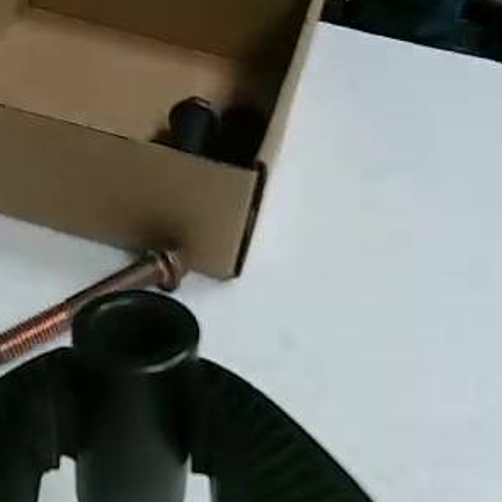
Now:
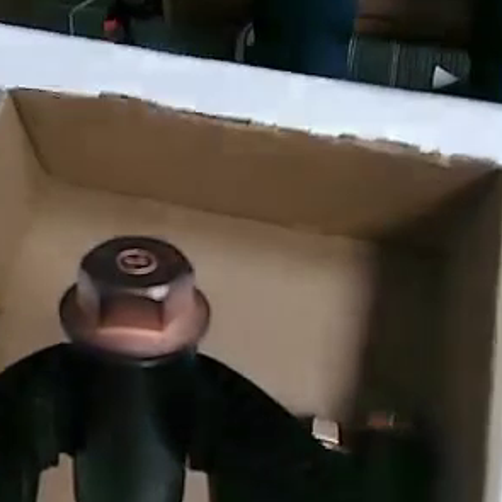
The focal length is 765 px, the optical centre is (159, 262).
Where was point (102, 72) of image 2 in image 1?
out of view
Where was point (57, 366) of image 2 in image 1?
on the gripper
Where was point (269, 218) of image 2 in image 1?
[177, 40]
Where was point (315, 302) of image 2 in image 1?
[202, 85]
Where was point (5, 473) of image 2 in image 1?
on the gripper
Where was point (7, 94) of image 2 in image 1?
out of view
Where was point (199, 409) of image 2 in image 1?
on the gripper
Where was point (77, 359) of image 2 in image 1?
on the gripper
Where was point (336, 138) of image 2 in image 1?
out of view
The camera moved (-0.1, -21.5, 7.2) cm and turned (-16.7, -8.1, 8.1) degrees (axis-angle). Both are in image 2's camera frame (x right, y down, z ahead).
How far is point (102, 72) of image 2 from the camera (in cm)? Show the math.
In image 1: out of view, so can't triangulate
Estimated depth ≈ 33.5 cm
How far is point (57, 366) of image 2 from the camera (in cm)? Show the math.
In image 1: it moves with the camera, so can't triangulate
Estimated depth ≈ 12.6 cm
